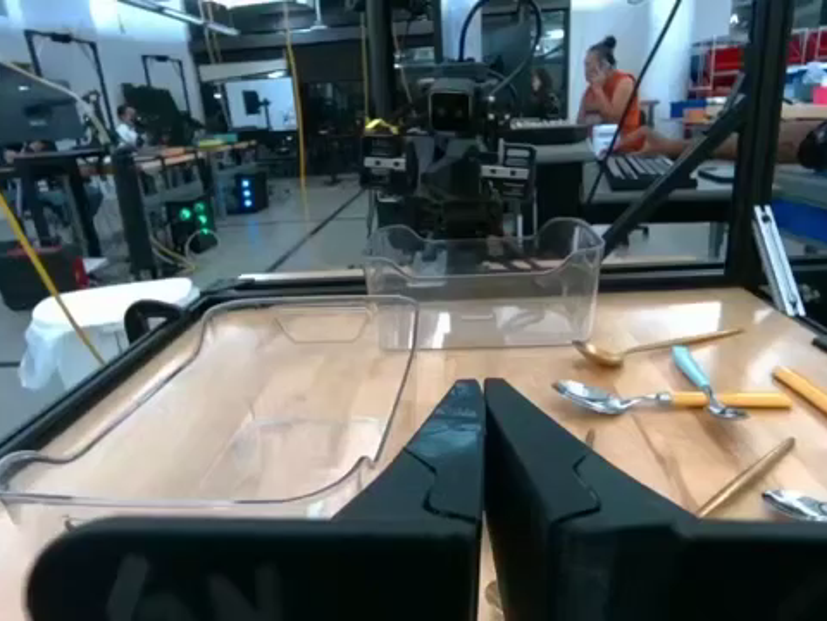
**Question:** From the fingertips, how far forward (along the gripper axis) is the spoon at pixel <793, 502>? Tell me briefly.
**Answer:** Approx. 17.4 cm.

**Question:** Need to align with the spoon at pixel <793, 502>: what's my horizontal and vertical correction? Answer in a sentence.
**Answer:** Shift 20.7 cm right and 16.0 cm down.

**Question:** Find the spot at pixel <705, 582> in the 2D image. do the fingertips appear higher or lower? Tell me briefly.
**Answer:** The fingertips are higher in the 2D image.

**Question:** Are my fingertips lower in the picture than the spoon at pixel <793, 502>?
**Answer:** No.

